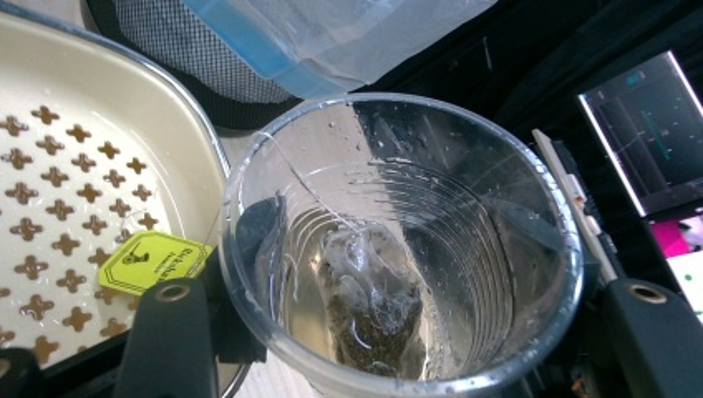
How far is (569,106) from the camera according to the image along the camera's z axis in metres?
1.68

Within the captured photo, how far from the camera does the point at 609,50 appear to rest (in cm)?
163.9

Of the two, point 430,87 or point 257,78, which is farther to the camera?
point 430,87

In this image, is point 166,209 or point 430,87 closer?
point 166,209

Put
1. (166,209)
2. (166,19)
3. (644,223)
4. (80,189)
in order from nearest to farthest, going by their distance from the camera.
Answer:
(80,189) < (166,209) < (166,19) < (644,223)

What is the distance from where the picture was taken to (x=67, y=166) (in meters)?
0.13

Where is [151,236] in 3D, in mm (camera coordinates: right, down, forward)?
(-79, 15, 142)

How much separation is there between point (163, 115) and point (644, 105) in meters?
1.73

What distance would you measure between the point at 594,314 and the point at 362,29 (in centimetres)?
18.0

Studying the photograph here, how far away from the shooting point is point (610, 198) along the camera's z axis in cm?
136.3

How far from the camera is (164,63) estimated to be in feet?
0.91

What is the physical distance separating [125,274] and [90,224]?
0.02m

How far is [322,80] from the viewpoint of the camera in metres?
0.25

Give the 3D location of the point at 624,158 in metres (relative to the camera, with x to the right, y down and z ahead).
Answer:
(1.041, -0.153, 1.363)

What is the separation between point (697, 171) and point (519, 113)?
31.39 inches

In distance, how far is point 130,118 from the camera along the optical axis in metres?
0.15

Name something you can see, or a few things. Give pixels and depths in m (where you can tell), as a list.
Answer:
- wet tea bag [365, 302]
- yellow tea tag [155, 261]: 0.137 m
- clear plastic cup [398, 249]

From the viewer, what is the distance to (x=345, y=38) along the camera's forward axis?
209 mm
